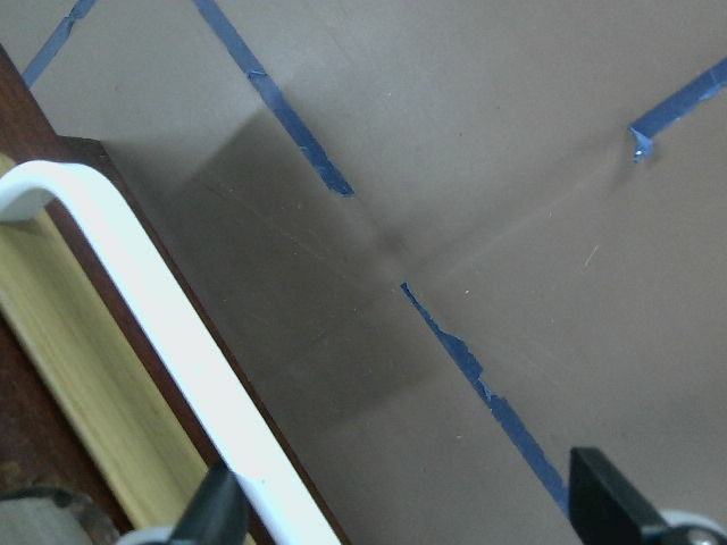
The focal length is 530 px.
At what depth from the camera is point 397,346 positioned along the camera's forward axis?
0.278 m

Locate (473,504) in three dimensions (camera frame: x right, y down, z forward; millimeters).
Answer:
(57, 123, 280)

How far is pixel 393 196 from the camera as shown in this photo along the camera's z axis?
26.4 centimetres

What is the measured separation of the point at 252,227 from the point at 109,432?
6.37 inches

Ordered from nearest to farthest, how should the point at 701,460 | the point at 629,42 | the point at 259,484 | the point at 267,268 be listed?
the point at 259,484 < the point at 629,42 < the point at 701,460 < the point at 267,268

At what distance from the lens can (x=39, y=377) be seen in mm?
145

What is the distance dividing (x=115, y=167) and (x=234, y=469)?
24.2cm

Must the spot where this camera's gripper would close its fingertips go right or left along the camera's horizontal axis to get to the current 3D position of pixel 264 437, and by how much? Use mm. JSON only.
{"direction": "left", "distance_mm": 37}

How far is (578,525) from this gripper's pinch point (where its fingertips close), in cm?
5.0

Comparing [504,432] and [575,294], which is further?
[504,432]

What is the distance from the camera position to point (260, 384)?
30.9 cm

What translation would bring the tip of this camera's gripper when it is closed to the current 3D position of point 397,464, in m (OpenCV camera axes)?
(0.005, 0.048, 0.130)

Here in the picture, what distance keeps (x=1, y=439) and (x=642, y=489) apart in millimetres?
260

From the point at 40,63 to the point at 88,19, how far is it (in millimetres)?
45

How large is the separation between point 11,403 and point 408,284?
177mm

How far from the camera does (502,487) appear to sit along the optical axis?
0.273m

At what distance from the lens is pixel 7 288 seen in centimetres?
15.0

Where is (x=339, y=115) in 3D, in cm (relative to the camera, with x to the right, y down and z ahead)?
(-1.3, -7.9, 26.5)

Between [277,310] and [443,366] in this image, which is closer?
[443,366]

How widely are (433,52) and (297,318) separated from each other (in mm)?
153

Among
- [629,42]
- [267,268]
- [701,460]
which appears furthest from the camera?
[267,268]

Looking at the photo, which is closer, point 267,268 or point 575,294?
point 575,294

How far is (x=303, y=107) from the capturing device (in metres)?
0.270

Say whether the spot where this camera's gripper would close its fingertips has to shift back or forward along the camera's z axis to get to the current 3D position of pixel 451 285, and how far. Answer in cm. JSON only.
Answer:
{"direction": "forward", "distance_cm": 10.2}

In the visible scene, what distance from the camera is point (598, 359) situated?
247 millimetres

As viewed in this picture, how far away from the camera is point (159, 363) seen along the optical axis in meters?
0.174

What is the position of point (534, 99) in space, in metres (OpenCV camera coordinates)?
(0.075, -0.077, 0.235)
